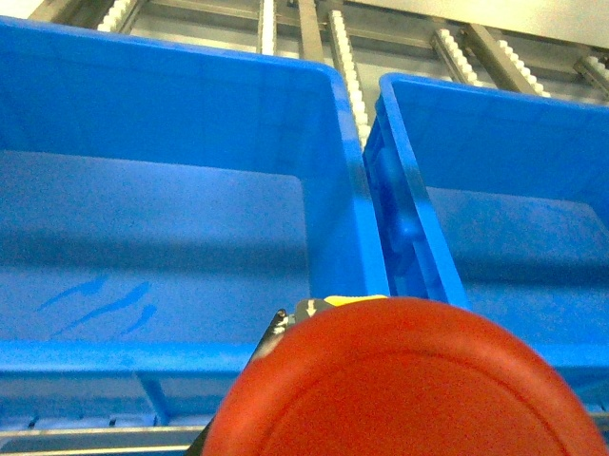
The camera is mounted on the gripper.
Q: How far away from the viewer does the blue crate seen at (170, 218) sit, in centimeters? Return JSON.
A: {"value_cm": 43.6}
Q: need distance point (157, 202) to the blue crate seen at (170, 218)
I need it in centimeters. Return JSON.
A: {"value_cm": 2.9}
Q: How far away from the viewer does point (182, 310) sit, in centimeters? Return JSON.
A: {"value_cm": 37.4}
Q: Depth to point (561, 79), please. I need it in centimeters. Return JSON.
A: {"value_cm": 108.5}
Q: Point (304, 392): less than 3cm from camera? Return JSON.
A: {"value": false}
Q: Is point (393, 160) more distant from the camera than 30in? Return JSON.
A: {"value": false}
